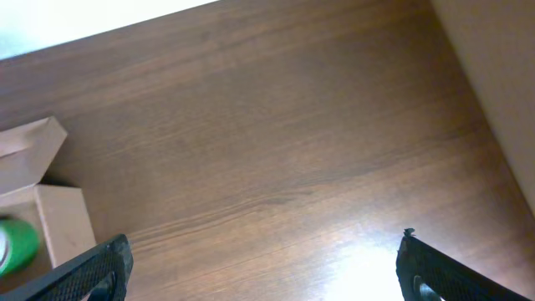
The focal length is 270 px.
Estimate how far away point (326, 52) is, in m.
0.54
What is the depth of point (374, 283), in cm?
46.4
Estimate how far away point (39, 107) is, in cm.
49.5
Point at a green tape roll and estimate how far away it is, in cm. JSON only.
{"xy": [19, 237], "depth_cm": 42.5}
